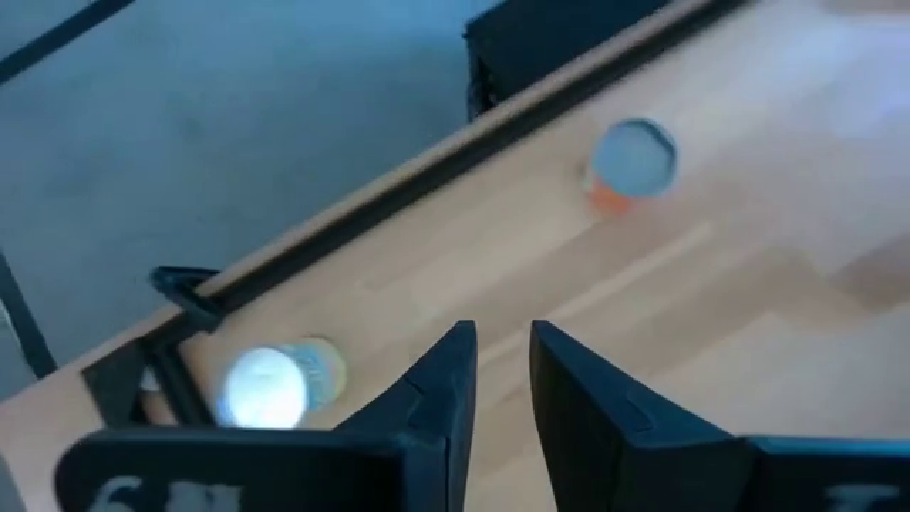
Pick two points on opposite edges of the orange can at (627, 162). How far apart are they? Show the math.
Actual size: about 6.0 cm
Endpoints: (610, 128), (645, 197)
Size in pixels = sqrt((645 - 610)^2 + (197 - 128)^2) = 77 px
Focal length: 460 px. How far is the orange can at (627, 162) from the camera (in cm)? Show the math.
Depth = focal length * actual size / size in pixels = 460 * 6.0 / 77 = 35.8 cm
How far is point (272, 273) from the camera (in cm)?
41.8
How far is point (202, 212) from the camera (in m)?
1.350
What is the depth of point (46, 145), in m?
1.415
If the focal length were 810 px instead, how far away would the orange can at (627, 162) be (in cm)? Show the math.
Depth = focal length * actual size / size in pixels = 810 * 6.0 / 77 = 63.1 cm
